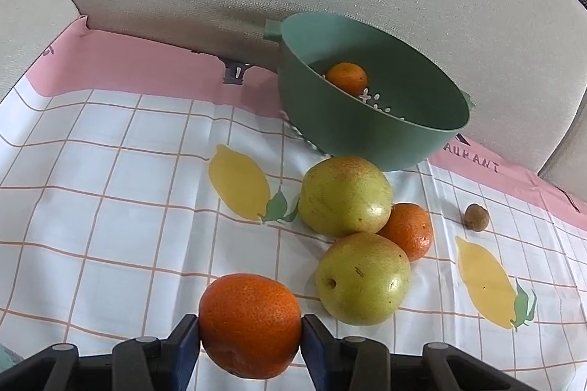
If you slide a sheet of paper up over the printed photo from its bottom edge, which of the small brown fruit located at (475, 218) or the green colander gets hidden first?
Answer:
The small brown fruit.
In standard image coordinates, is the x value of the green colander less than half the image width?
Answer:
No.
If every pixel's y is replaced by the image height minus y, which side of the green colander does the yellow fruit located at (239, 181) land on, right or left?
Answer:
Left.
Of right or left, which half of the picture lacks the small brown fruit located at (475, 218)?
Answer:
Left.
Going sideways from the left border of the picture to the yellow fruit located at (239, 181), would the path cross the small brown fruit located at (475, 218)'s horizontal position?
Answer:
No.
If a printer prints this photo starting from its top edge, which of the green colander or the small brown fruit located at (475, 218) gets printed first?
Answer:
The green colander.
